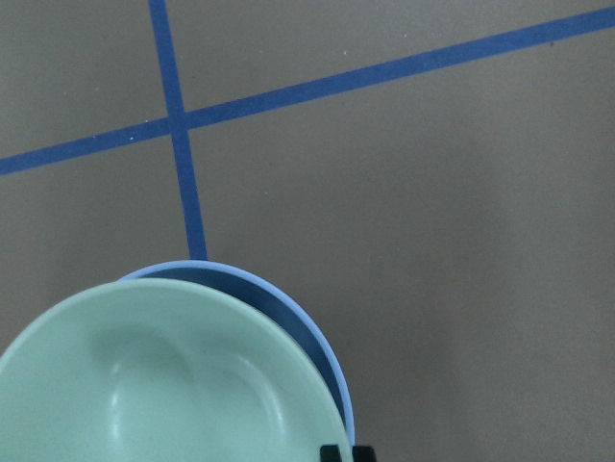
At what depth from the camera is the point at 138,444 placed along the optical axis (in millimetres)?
190

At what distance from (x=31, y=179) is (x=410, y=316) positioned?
23.1cm

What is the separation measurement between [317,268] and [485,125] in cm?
11.2

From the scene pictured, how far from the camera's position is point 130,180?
0.251 metres

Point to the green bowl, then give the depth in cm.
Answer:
(162, 384), 19.1 cm

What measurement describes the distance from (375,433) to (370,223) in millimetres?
106

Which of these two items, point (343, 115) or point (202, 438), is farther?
point (343, 115)

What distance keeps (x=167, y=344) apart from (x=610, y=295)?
0.674 feet

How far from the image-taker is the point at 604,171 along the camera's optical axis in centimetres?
21.4

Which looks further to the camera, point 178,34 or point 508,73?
point 178,34

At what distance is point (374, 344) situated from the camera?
0.741 ft

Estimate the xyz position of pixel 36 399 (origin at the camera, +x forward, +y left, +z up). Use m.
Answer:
(0.175, 0.108, -0.068)

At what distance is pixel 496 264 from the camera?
0.219m

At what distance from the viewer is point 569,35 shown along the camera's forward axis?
0.220 m

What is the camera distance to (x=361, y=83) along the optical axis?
0.768 ft

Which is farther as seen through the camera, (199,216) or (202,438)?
(199,216)

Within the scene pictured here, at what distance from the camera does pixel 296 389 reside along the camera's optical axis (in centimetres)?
17.8

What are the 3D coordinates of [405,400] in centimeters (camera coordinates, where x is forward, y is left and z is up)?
(22.2, -4.9, -8.6)

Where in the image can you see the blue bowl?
(293,321)
